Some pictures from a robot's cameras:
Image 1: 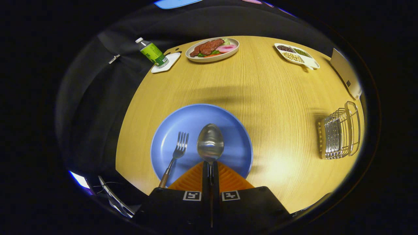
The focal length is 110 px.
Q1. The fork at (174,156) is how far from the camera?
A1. I'd say 208 millimeters.

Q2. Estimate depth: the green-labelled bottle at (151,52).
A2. Roughly 287 millimeters.

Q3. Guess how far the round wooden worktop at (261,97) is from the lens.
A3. Maybe 208 millimeters.

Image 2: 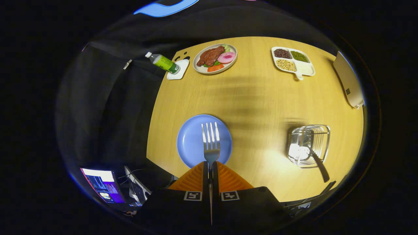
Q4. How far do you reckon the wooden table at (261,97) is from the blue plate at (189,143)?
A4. 301 millimeters

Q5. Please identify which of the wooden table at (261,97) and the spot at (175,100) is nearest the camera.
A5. It looks like the wooden table at (261,97) is nearer.

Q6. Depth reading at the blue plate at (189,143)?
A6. Roughly 377 millimeters.

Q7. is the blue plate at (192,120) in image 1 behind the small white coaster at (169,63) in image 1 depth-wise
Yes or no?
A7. no

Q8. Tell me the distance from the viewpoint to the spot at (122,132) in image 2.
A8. Roughly 665 millimeters from the viewpoint.

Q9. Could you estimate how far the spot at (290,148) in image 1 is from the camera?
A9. Close to 155 millimeters.

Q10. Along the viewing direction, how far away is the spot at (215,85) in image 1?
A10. About 256 millimeters.

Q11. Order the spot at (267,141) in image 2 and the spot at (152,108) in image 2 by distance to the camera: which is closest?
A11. The spot at (267,141) in image 2 is the nearer one.

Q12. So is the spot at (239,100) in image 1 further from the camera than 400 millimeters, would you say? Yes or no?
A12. no

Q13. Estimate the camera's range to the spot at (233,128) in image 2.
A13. Maybe 322 millimeters.

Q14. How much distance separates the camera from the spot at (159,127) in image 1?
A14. Somewhere near 224 millimeters.

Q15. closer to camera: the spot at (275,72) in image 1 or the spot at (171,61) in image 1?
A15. It looks like the spot at (275,72) in image 1 is nearer.

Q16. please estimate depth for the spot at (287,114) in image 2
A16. It's about 247 millimeters away.

